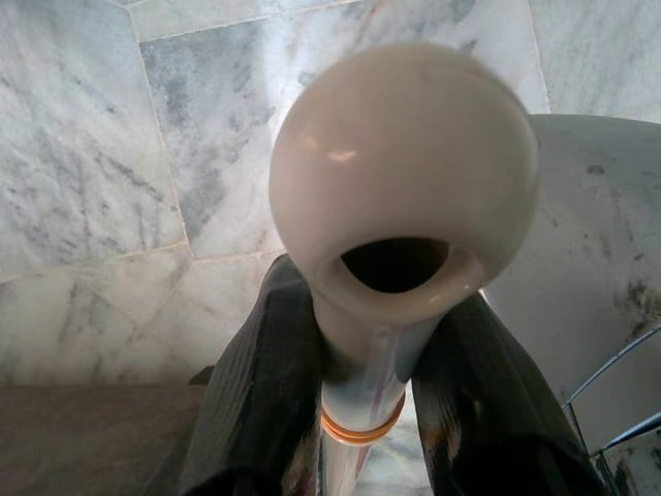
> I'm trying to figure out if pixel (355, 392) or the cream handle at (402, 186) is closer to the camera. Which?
The nearer one is the cream handle at (402, 186).
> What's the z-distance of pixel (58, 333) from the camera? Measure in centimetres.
Around 76.7 cm.
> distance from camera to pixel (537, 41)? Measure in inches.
The depth is 22.4 in.
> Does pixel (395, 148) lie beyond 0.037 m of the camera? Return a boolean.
true
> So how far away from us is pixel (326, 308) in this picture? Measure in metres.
Maybe 0.063 m.
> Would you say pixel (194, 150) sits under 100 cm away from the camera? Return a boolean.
true
